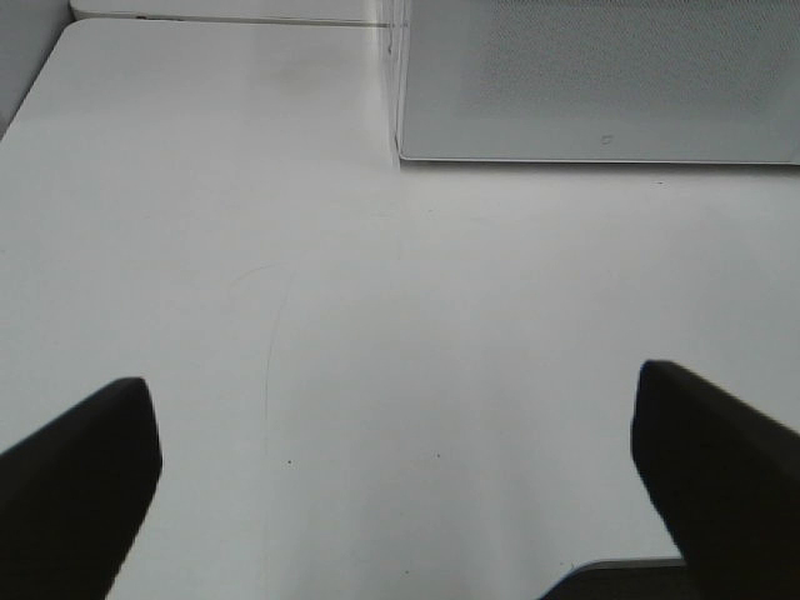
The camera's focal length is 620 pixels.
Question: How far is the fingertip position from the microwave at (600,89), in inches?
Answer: 17.5 inches

